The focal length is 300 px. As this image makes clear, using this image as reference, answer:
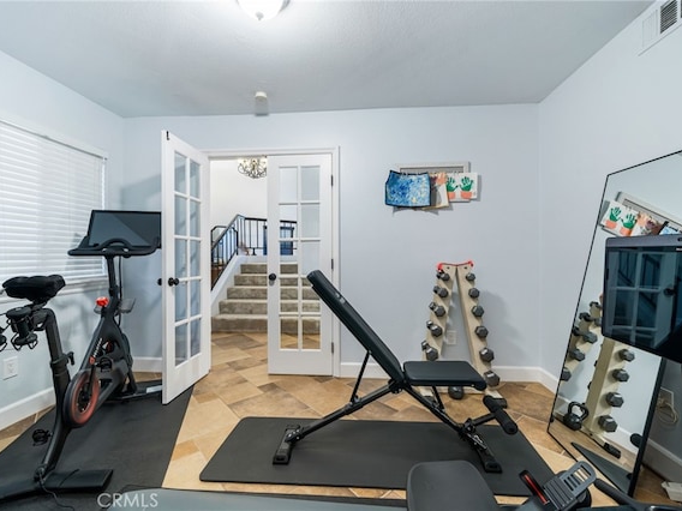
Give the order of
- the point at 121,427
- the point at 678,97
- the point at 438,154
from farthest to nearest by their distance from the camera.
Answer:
the point at 438,154, the point at 121,427, the point at 678,97

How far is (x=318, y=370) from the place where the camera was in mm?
2951

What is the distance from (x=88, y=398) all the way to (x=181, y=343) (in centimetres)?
90

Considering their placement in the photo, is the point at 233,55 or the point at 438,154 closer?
the point at 233,55

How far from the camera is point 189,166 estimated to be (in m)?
2.76

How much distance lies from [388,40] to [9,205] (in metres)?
2.89

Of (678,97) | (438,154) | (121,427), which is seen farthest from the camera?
(438,154)

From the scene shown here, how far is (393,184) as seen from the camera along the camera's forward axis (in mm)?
2815

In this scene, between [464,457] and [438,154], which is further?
[438,154]

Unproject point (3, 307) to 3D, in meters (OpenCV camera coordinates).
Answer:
(-2.33, 0.36, 2.17)

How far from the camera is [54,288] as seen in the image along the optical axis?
168 cm

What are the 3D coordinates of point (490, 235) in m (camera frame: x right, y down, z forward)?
(1.42, -0.19, 2.78)

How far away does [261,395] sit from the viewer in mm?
2580

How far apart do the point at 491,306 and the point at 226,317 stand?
3.68 metres

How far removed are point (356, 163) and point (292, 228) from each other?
1.36m

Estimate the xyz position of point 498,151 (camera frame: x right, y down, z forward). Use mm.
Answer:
(1498, -981, 2767)

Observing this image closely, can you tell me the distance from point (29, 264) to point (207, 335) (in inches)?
55.5

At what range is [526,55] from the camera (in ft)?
6.84

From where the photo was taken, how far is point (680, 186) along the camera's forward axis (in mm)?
1493

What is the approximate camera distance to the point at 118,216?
8.34ft

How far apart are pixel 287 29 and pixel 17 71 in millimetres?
2070

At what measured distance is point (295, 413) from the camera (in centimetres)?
229

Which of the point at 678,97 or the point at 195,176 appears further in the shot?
the point at 195,176
